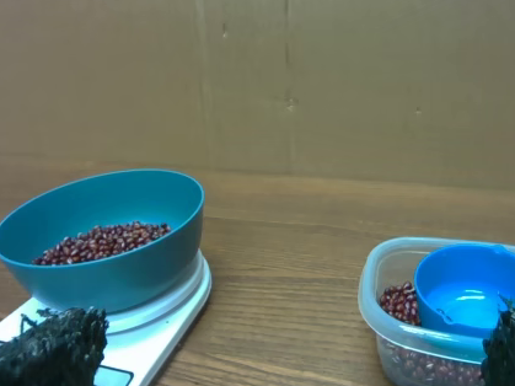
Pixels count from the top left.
What's the along-axis gap between the gripper tips and the scale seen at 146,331? A rough figure will do. Roughly 168 mm.
left or right to line up w/ the scale? Left.
sideways offset the bowl seen at 149,196 vs gripper
A rough figure will do. Left 161 mm.
For alignment with the blue scoop, what lateral step should the arm take? A rough figure will do. Right 137 mm.
Along the approach vector, what's the offset from the TCP to the blue scoop? A rough figure will do. Roughly 196 mm.
Ignoring left-right and up-down, how far ahead of the fingers along the tool axis is the bowl seen at 149,196? A rough figure will do. Roughly 302 mm.
